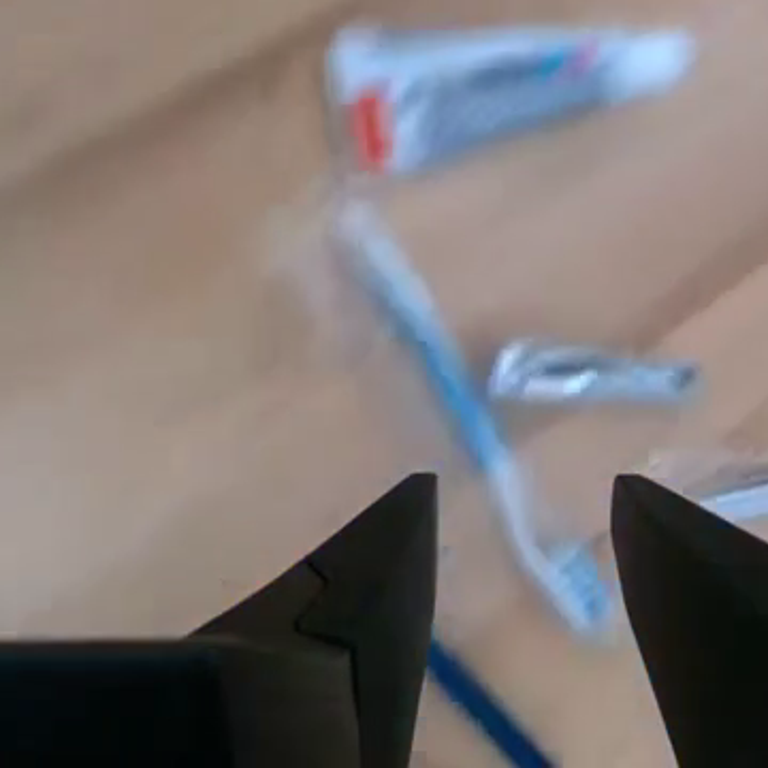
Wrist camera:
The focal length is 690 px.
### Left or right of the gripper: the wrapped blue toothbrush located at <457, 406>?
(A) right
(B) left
(B) left

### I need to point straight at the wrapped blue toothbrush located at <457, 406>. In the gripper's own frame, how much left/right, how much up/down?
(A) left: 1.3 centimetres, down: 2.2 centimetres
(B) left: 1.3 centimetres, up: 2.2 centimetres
(A) left: 1.3 centimetres, down: 2.2 centimetres

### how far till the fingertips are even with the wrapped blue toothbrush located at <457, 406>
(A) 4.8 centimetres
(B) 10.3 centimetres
(B) 10.3 centimetres

